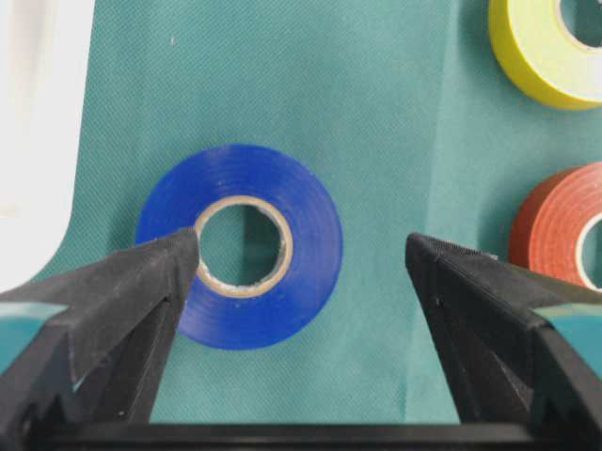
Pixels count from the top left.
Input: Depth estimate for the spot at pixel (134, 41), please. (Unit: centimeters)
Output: ~22.7 centimeters
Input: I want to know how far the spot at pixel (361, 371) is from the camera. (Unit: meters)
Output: ~0.237 meters
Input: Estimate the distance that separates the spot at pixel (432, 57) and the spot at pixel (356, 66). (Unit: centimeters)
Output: ~3.2 centimeters
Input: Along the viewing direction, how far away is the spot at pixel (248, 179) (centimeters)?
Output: ~21.6 centimeters
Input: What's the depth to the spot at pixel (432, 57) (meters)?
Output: ~0.243 meters
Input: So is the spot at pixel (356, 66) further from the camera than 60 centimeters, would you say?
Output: No
